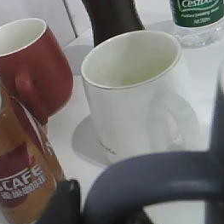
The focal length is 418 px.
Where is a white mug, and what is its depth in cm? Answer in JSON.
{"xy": [138, 92], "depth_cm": 29.9}
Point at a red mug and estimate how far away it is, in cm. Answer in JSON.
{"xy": [27, 63], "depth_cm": 40.8}
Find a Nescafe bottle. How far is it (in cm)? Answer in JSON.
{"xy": [2, 141], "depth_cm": 28.3}
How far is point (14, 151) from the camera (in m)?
0.288
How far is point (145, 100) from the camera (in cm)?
30.2
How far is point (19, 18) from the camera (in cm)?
52.1
